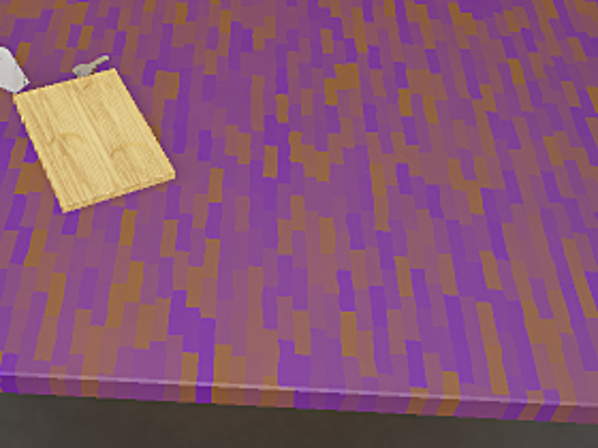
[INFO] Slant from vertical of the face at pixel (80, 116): 90 degrees
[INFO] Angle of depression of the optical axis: 49 degrees
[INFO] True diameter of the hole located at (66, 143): 3.2 centimeters
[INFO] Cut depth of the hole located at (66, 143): 0.5 centimeters
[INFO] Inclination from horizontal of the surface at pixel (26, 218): 0 degrees
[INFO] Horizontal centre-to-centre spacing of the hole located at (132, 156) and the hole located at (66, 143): 6.4 centimeters
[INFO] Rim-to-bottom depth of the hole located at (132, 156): 0.5 centimeters
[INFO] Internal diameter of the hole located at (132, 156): 3.9 centimeters
